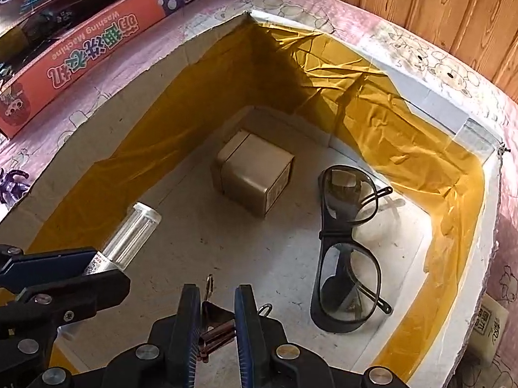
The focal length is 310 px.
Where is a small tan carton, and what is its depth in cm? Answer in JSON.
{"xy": [255, 176], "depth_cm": 22.0}
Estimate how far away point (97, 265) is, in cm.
14.3
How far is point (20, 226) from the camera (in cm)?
16.3
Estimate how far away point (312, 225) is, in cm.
24.5
